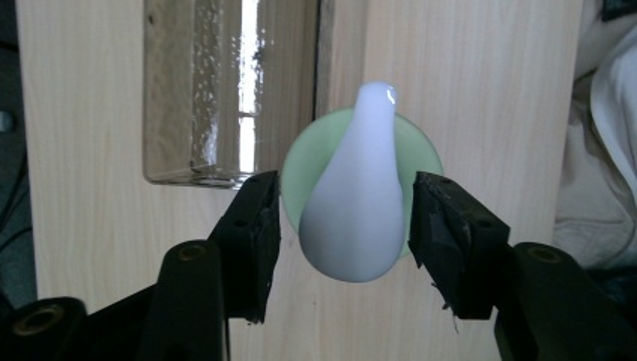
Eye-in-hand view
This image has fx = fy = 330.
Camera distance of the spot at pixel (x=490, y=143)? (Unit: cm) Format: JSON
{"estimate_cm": 31}
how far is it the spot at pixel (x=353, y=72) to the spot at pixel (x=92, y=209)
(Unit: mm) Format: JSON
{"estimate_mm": 352}
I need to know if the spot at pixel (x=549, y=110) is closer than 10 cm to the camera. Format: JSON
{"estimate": false}
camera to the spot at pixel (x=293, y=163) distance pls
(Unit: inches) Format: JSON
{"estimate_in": 6}
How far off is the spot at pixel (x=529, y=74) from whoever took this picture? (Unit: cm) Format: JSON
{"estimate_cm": 30}
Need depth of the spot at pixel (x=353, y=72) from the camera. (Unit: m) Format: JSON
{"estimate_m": 0.33}
